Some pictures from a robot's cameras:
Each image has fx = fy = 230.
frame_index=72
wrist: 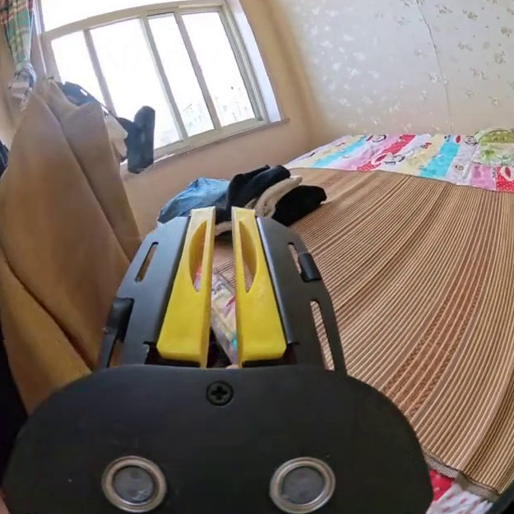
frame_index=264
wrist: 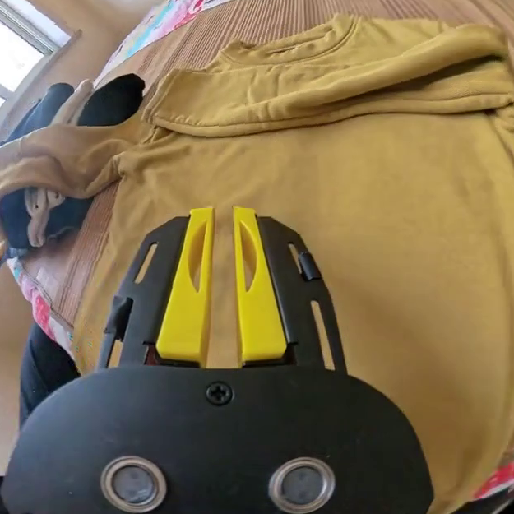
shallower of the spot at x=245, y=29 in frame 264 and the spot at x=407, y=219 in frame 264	the spot at x=407, y=219 in frame 264
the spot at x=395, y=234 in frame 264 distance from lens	0.6 feet
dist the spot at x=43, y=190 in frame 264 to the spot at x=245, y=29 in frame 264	1.8 feet
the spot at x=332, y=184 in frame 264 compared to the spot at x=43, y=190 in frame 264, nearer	the spot at x=332, y=184 in frame 264
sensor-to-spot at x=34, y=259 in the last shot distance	1.5 feet
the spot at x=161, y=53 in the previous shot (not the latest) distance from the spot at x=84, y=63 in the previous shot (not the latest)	2.4 feet
